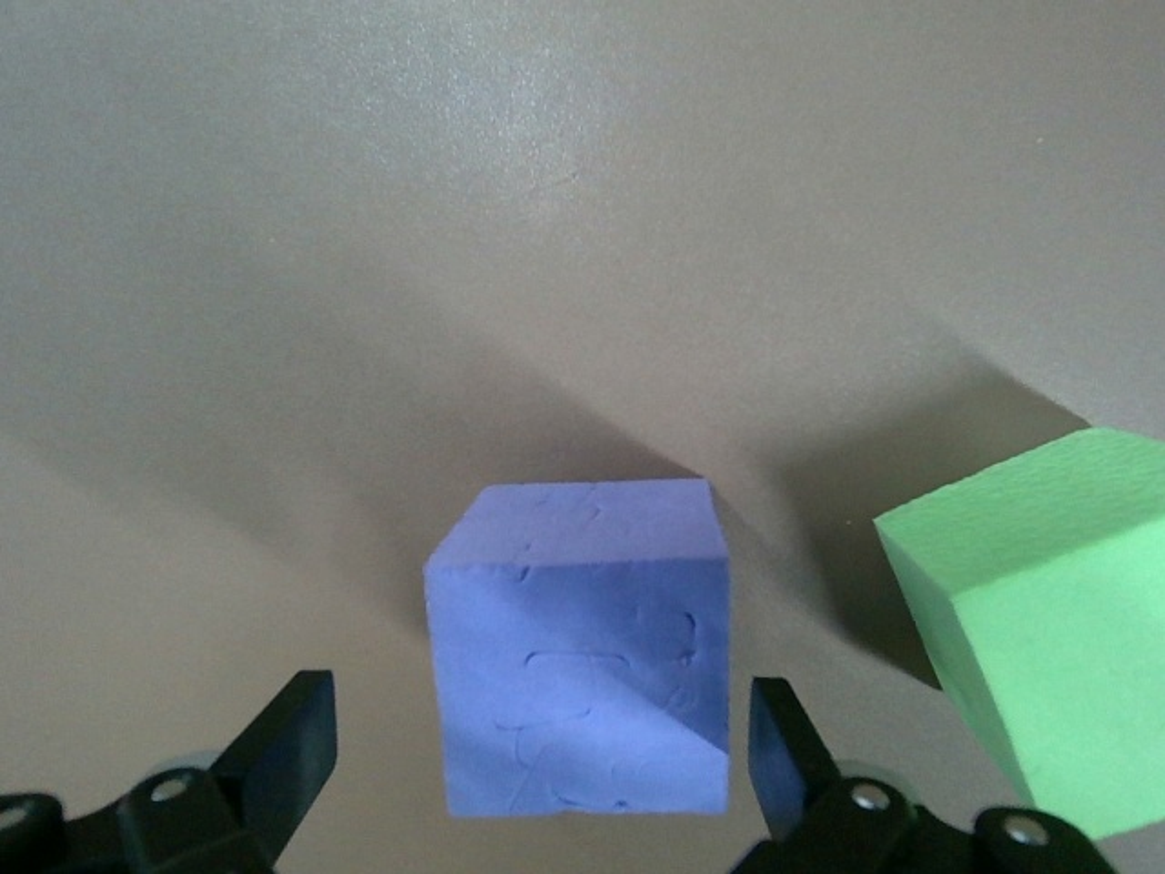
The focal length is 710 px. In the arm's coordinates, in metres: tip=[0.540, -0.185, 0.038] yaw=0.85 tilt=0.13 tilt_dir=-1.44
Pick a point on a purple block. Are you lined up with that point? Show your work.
Purple block: at (585, 647)
Where the gripper would land: (543, 711)
Gap right in the picture ≈ 0.012 m
Gap up in the picture ≈ 0.025 m
Picture right, in the arm's axes = (cos(yaw), sin(yaw)) = (cos(0.85), sin(0.85)) = (0.660, 0.751)
Picture up, in the arm's axes = (-sin(yaw), cos(yaw)) = (-0.751, 0.660)
Move = gap right * picture right + gap up * picture up = 0.012 * (0.660, 0.751) + 0.025 * (-0.751, 0.660) = (-0.011, 0.026) m
Goal = tip + move = (0.540, -0.185) + (-0.011, 0.026) = (0.529, -0.159) m
Length of the move = sqrt((-0.011)^2 + 0.026^2) = 0.028 m
Lined up (within 0.02 m)? 0.028 >= 0.02, so no
